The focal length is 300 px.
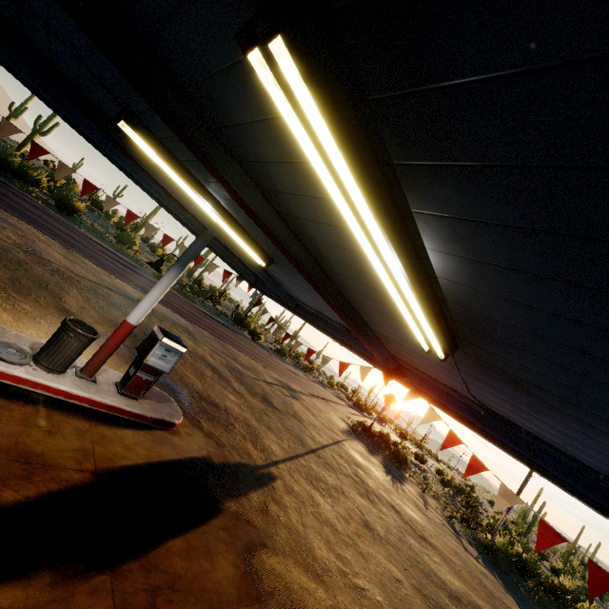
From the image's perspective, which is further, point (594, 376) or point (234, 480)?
point (234, 480)

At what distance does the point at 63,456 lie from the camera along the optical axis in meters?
4.39

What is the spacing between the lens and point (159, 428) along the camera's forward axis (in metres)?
6.80

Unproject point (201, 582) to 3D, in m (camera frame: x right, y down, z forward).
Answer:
(-1.41, 3.79, 4.14)

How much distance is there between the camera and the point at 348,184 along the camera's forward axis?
157 centimetres

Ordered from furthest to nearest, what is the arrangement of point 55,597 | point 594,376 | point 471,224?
point 55,597 > point 594,376 > point 471,224

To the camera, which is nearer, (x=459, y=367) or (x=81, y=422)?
(x=459, y=367)

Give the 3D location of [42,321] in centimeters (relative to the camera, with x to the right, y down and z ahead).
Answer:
(-625, 40, 726)

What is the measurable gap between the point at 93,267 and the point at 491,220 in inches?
653

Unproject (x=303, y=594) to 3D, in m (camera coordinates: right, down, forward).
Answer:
(-0.03, 5.12, 5.38)

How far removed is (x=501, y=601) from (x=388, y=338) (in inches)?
637

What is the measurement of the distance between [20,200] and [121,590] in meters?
19.8

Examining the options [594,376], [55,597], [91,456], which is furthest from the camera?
[91,456]

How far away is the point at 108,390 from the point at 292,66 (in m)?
7.07

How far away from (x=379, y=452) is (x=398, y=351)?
2501 cm

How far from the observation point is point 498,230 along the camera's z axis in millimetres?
1454

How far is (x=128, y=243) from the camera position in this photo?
1037 inches

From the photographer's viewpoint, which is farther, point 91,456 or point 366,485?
point 366,485

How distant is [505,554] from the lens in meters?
20.4

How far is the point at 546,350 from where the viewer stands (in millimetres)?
2062

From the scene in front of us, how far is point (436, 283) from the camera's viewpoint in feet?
7.52

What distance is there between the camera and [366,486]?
14031 millimetres

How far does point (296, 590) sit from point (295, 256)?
230 inches
